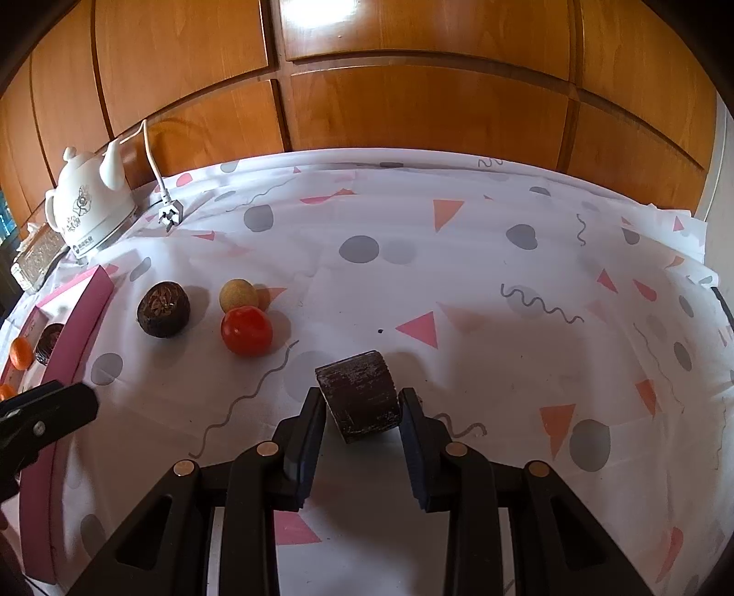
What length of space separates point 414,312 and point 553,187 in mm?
289

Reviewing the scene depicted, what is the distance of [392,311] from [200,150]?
41.5 cm

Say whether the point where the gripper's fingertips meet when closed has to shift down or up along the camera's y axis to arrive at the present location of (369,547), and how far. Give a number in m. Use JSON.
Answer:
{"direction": "down", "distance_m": 0.055}

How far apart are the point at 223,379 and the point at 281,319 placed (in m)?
0.05

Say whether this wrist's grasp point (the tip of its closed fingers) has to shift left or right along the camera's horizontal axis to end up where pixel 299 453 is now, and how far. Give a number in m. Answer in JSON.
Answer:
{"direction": "left", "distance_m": 0.019}

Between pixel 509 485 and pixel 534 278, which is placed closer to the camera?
pixel 509 485

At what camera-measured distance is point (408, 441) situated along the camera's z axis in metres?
0.09

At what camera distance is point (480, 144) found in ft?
0.95

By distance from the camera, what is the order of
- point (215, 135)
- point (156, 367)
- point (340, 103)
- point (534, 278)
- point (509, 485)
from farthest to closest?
point (215, 135) → point (340, 103) → point (534, 278) → point (156, 367) → point (509, 485)

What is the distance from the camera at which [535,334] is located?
0.15m

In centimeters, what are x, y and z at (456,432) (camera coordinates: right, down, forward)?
(4.5, 5.2, 12.0)

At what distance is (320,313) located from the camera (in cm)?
17.3

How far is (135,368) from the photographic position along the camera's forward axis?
145mm

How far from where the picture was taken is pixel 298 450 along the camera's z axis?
0.08 m

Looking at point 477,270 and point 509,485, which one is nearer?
point 509,485

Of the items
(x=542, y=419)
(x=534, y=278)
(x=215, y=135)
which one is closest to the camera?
(x=542, y=419)

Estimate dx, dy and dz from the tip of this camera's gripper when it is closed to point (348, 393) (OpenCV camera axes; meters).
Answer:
(-0.005, -0.010, -0.029)

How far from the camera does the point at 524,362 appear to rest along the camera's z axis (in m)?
0.14

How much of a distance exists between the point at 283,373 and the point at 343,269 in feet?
0.29

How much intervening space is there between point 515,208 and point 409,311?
0.462 ft

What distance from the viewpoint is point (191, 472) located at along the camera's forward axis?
0.06 meters

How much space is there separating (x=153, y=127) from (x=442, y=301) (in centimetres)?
52.2

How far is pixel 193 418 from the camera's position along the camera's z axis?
126mm

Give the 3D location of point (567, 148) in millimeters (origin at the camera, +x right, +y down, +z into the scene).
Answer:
(284, -236, 253)

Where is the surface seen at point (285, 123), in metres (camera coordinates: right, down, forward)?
(-0.103, -0.273, 0.312)

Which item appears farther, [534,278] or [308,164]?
[308,164]

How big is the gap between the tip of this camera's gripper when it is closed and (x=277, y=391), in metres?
0.04
